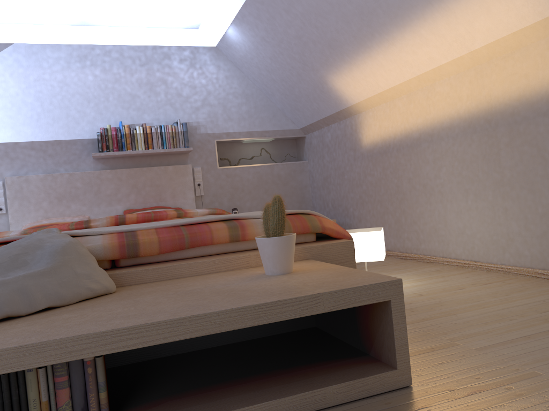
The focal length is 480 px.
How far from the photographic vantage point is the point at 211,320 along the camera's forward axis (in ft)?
3.78

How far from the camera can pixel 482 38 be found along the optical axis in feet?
8.67

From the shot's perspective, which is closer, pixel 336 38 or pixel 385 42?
pixel 385 42

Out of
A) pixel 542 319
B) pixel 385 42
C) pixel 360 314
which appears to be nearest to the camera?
pixel 360 314

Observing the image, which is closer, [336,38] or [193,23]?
[336,38]

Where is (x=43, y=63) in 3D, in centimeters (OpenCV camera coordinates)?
(-213, -131, 438)

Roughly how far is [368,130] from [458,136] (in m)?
1.08

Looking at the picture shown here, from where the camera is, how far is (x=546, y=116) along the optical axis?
243 centimetres

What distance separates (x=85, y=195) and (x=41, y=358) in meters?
3.61

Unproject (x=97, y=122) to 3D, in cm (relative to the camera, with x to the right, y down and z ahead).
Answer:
(-169, -79, 453)

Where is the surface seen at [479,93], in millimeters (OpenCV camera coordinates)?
(1222, -669, 2832)

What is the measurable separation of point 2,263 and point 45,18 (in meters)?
3.58

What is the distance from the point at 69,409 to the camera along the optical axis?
1.11 meters

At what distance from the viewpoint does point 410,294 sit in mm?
2486

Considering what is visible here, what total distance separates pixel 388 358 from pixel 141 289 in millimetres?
825

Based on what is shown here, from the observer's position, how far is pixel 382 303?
1365 mm

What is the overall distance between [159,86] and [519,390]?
4.26 m

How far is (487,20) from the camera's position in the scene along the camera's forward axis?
253 centimetres

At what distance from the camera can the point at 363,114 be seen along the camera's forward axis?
13.4ft

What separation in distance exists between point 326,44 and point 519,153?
1.69 metres

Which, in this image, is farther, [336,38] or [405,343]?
[336,38]

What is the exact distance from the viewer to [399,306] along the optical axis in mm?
1331

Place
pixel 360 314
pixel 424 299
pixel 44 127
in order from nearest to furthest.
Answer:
pixel 360 314, pixel 424 299, pixel 44 127
